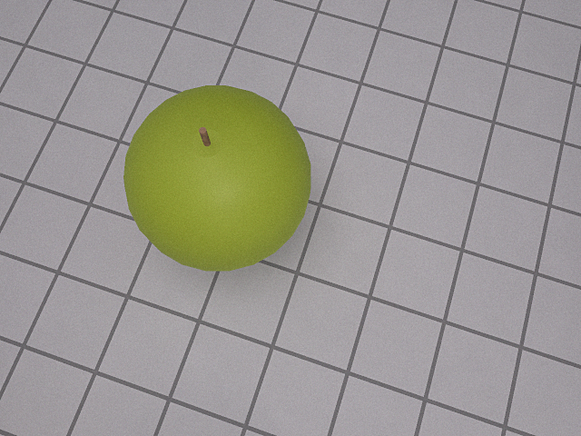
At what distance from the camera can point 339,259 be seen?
247mm

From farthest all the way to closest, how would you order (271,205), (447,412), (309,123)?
(309,123) > (447,412) > (271,205)

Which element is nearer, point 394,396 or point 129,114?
point 394,396

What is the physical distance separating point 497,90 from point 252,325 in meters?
0.172

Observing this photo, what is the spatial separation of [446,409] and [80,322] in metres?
0.166

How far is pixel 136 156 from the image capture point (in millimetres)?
196

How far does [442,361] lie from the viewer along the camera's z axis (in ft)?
0.765

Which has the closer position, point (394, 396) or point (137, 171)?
point (137, 171)

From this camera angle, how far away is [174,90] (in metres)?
0.272

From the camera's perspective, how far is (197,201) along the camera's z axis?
0.607 ft

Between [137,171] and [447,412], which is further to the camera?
[447,412]

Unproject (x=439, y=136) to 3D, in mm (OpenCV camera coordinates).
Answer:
(75, -41, 265)

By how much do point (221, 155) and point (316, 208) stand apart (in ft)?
0.260

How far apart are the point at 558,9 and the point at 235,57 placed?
0.177m

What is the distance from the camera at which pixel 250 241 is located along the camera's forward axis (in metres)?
0.196

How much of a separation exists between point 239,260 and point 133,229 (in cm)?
7.3

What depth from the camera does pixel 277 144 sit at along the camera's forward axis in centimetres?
19.4

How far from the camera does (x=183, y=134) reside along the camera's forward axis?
188 mm

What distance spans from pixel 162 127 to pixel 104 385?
117 millimetres

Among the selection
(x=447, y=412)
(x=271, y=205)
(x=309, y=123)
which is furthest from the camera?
(x=309, y=123)

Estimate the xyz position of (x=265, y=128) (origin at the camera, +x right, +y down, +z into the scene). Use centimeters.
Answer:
(-0.9, -3.3, 19.4)

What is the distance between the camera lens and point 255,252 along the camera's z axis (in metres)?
0.203

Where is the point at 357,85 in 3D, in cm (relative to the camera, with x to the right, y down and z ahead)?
(3.5, -6.8, 27.3)
